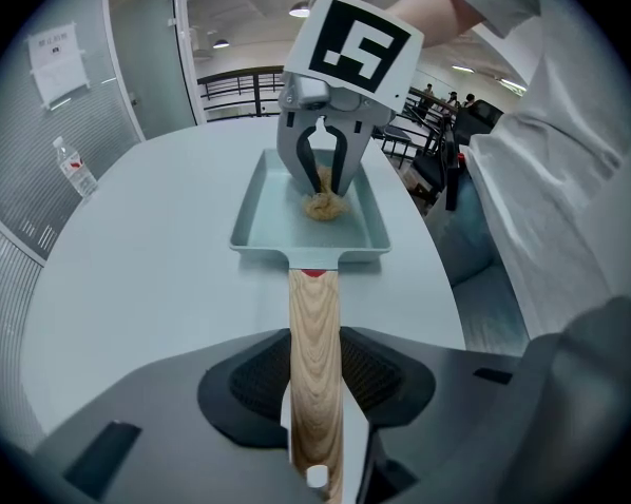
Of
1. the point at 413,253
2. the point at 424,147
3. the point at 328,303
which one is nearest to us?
the point at 328,303

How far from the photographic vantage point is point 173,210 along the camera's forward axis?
184 mm

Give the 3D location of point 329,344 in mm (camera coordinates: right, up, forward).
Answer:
(10, -62, 98)

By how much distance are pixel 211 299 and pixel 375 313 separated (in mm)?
155

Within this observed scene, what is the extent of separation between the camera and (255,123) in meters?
0.342

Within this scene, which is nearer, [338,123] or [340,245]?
[338,123]

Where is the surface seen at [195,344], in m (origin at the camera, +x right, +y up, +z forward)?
(-0.105, -0.082, 0.108)

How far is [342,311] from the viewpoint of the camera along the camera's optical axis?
137 millimetres

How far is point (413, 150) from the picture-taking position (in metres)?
1.241

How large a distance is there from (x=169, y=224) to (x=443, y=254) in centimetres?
50.4

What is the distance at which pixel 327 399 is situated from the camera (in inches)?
3.26

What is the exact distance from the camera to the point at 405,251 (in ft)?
0.584

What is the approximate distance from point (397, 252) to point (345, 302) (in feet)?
0.294

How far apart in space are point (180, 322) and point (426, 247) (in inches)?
11.44

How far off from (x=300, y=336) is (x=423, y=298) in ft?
0.443

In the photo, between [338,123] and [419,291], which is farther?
[419,291]

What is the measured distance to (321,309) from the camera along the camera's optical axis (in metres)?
0.105

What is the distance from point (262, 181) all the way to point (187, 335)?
0.211 metres

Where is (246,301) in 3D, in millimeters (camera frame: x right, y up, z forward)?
(-63, -45, 135)

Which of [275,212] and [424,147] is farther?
[424,147]

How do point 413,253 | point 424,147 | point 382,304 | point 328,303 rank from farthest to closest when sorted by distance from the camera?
1. point 424,147
2. point 413,253
3. point 382,304
4. point 328,303

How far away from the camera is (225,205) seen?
195 millimetres

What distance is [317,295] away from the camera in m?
0.107
